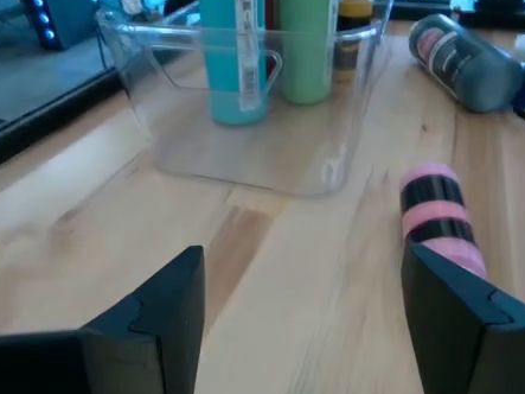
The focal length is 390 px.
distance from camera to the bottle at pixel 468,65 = 12.8 inches.
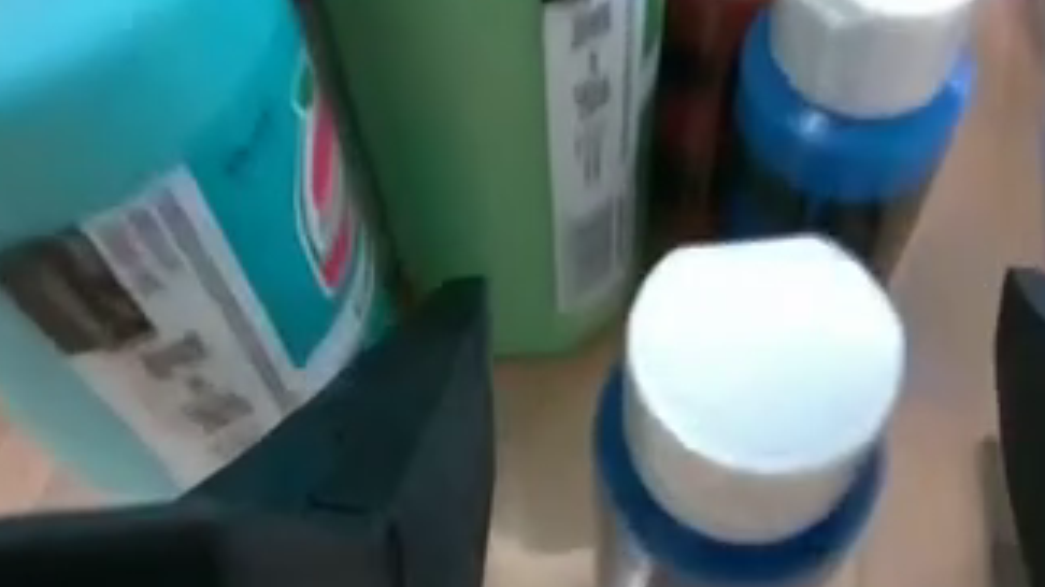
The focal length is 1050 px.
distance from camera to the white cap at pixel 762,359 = 3.9 inches.
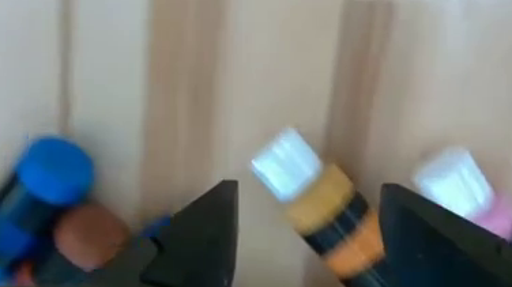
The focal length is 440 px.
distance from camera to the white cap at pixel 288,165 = 7.6 inches.
